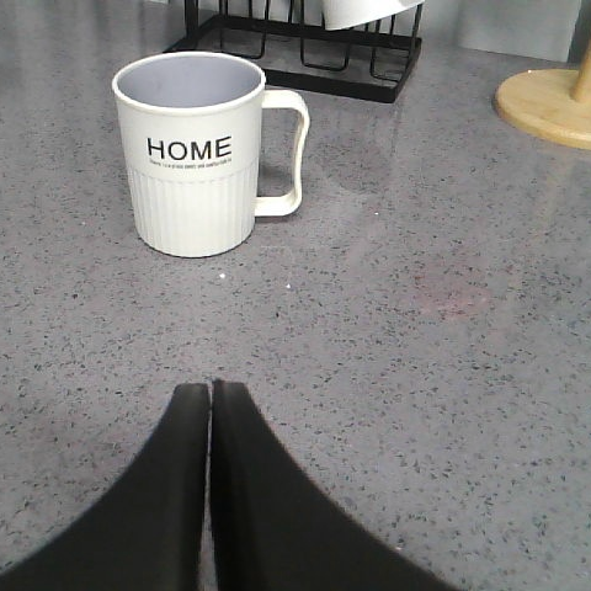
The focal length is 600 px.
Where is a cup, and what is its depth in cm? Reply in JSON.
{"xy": [209, 209], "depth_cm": 34.4}
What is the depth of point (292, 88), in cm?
56.1
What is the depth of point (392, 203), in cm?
40.8
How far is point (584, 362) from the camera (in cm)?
29.8
